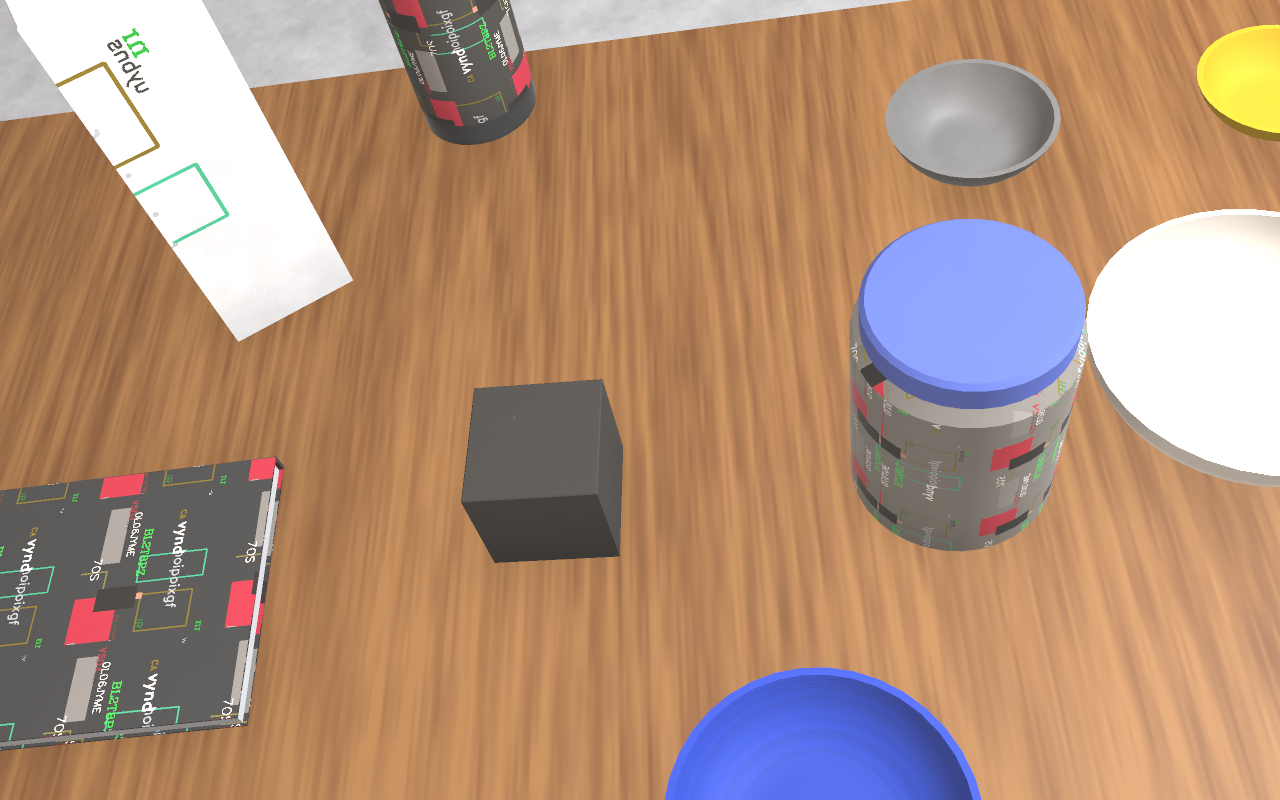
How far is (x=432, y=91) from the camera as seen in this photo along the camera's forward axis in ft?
2.196

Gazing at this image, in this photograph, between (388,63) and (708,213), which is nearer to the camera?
(708,213)

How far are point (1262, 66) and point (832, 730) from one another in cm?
42.8

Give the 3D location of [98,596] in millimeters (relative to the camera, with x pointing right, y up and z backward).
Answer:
(-249, -90, -550)

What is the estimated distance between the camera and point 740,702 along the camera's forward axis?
0.465 metres

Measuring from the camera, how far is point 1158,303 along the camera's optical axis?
55.2 centimetres

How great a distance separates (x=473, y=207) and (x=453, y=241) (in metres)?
0.026

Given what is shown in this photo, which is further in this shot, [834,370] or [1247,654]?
[834,370]

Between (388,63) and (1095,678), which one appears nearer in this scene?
(1095,678)

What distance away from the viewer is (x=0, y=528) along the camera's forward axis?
58.1 centimetres

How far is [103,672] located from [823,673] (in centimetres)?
31.4

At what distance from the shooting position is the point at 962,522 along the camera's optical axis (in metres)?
0.484

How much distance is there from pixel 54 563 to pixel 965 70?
521mm

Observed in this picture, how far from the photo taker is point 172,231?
571 millimetres

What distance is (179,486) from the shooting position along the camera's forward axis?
1.898 feet

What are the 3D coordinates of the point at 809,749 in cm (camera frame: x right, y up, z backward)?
(6.6, -13.7, -46.9)

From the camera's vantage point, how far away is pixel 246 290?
0.618 m
